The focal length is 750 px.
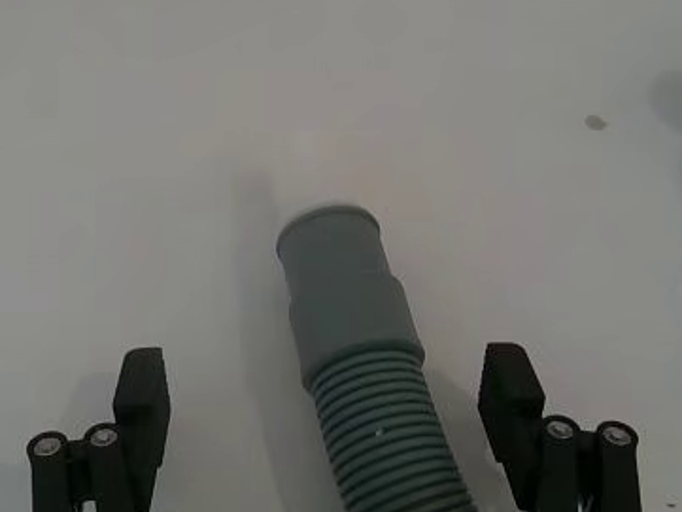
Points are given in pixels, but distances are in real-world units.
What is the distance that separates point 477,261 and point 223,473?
83 mm

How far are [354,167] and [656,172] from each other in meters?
0.088

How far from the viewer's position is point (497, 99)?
23.0 cm

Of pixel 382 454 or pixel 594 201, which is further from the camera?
pixel 594 201

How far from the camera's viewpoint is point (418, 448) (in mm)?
143

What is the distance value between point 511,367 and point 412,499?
35 millimetres

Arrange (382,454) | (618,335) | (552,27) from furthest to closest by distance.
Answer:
(552,27) → (618,335) → (382,454)

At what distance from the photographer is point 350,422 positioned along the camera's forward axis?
0.143 meters

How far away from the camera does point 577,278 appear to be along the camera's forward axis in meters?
0.194

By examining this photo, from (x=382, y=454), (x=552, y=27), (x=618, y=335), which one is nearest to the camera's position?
(x=382, y=454)

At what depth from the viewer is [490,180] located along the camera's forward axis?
0.690ft

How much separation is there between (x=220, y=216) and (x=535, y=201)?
3.45 inches

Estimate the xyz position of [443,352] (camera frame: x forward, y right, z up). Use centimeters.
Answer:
(17.8, 2.4, -2.3)

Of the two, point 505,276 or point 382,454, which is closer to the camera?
point 382,454

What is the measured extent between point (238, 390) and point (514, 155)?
0.103 meters

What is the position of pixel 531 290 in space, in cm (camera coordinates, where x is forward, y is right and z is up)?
(19.1, 4.8, -0.9)

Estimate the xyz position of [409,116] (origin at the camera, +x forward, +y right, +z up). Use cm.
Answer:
(22.3, 2.0, 4.1)

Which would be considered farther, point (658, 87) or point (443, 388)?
point (658, 87)

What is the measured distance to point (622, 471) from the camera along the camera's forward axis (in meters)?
0.136

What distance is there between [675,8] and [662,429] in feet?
0.543

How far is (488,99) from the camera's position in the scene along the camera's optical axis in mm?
230

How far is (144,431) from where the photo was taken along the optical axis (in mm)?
147

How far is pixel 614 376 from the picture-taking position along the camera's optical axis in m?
0.179
